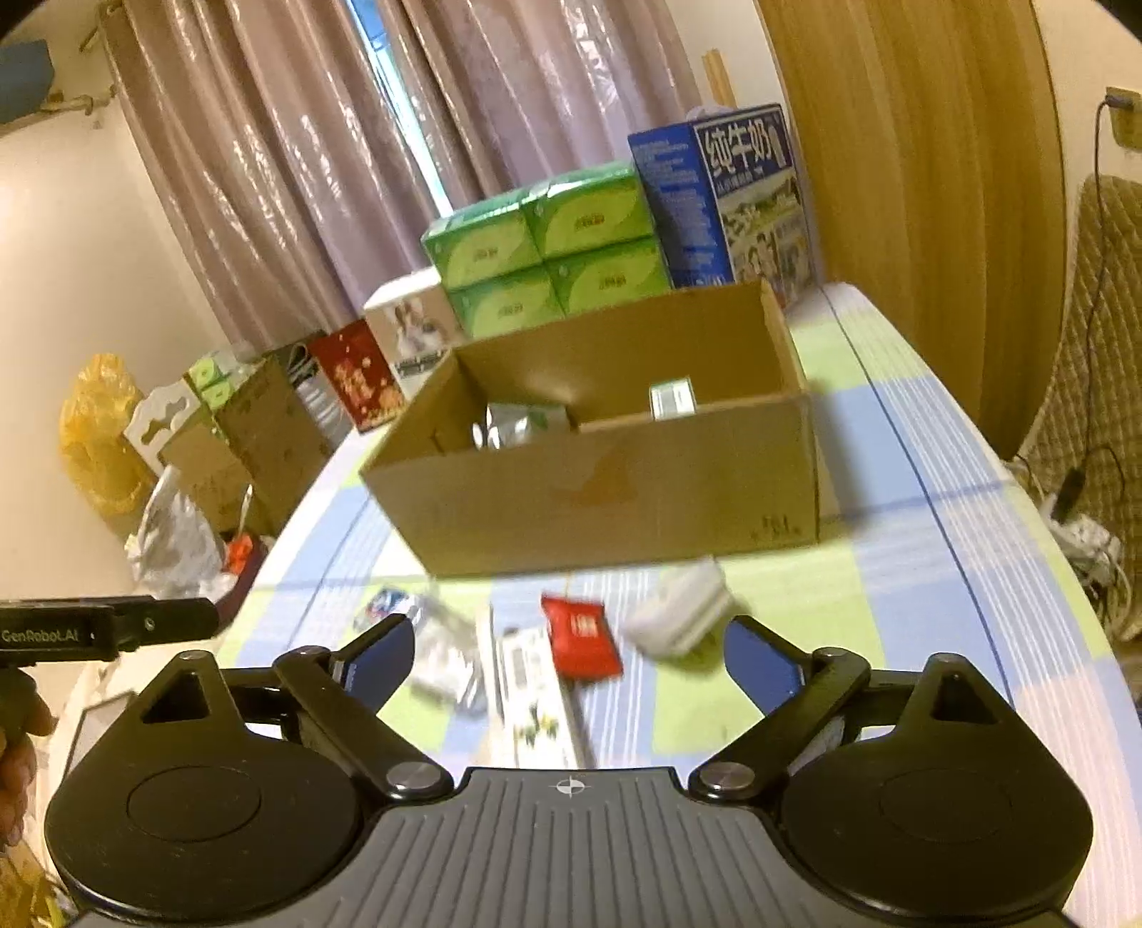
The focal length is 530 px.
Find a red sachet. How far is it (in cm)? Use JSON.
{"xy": [584, 652], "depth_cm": 33.5}
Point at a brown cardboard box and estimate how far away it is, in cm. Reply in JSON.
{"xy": [628, 487], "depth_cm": 35.3}
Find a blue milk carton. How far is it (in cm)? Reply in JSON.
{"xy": [719, 178], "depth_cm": 48.7}
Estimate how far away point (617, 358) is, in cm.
52.0
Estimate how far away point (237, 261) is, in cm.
154.4
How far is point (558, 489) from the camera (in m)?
0.36
